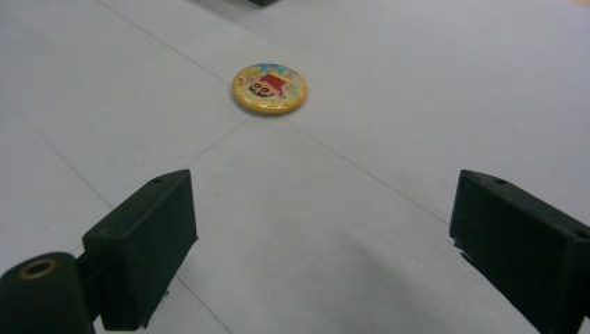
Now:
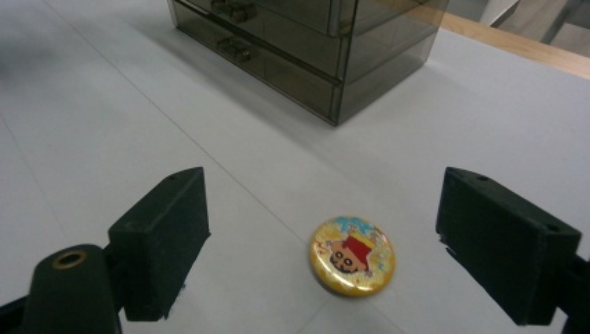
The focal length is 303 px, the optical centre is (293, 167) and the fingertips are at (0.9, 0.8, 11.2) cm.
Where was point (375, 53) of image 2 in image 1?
out of view
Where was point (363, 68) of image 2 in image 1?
out of view
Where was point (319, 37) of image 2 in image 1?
out of view
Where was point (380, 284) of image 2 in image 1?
[292, 104]
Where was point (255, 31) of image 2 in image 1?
out of view
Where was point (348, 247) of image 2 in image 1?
[266, 80]
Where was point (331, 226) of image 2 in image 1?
[253, 68]
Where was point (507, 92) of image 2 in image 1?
out of view
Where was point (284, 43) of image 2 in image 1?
out of view
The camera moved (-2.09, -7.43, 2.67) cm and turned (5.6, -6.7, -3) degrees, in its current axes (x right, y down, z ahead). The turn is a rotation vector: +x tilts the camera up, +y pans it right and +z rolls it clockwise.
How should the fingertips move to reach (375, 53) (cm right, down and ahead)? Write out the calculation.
Match in image 1: out of view, so can't triangulate
Estimated depth ≈ 20.1 cm
Right of the camera = (x - centre x) · depth / focal length = (375 - 293) · 20.1 / 303 = 5.4 cm
Down from the camera = (y - centre y) · depth / focal length = (53 - 167) · 20.1 / 303 = -7.6 cm
From the fingertips = (right, down, depth) - fingertips = (5.4, -7.6, 20.1) - (0.9, 0.8, 11.2) = (4.5, -8.4, 8.9) cm
Between the fingers? no
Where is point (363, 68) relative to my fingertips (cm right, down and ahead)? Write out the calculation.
Match in image 1: out of view, so can't triangulate
Estimated depth ≈ 20.2 cm
Right of the camera = (x - centre x) · depth / focal length = (363 - 293) · 20.2 / 303 = 4.7 cm
Down from the camera = (y - centre y) · depth / focal length = (68 - 167) · 20.2 / 303 = -6.6 cm
From the fingertips = (right, down, depth) - fingertips = (4.7, -6.6, 20.2) - (0.9, 0.8, 11.2) = (3.8, -7.4, 9.0) cm
Between the fingers? no
